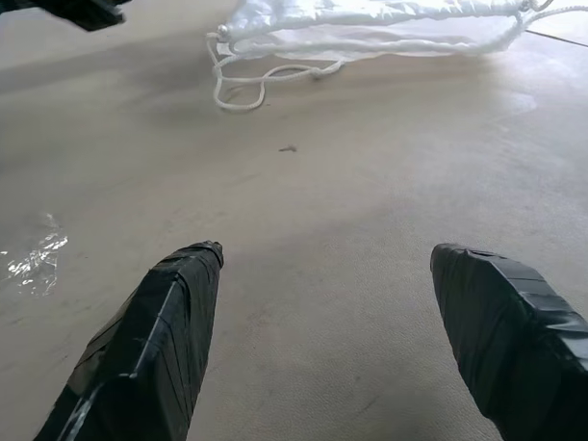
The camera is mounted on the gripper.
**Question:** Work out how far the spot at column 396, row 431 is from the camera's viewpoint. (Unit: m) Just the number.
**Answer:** 0.096

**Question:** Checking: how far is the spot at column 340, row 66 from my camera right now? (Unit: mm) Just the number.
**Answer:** 260

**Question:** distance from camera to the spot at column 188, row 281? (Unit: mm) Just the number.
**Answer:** 75

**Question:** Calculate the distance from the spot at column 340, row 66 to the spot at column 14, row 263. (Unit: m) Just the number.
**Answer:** 0.218

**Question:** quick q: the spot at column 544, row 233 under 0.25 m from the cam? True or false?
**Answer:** true

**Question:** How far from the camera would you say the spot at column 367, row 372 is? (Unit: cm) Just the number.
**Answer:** 11.0

